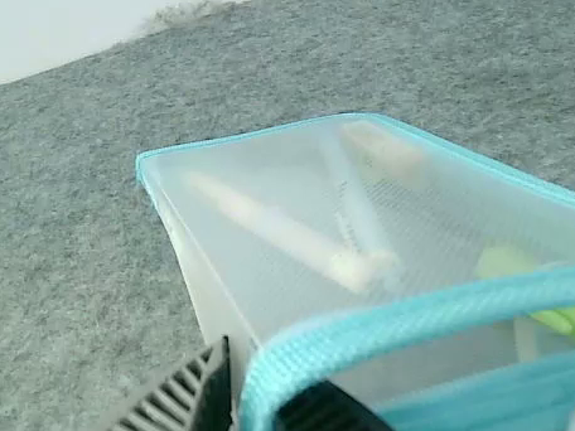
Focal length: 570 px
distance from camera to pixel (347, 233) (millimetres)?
216mm.
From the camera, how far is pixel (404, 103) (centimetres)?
32.0cm.
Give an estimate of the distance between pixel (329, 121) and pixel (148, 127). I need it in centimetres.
11.8cm.
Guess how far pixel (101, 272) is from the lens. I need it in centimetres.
27.6cm.
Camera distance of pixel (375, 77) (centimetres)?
34.4cm.
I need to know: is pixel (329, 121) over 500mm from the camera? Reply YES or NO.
NO.
